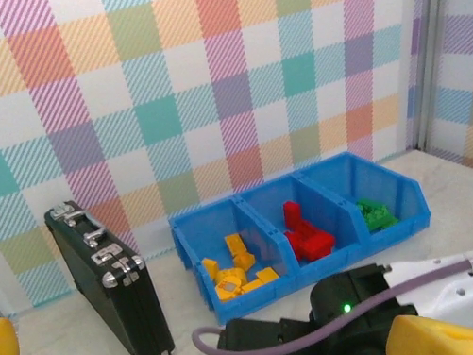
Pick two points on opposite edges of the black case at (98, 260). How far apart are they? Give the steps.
True size ≈ 33.1 cm
Endpoints: (56, 206), (171, 352)
Size in the image = √((171 - 56)² + (352 - 206)²) = 186 px
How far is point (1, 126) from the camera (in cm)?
66.9
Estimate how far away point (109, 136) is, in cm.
74.9
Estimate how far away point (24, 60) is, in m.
0.643
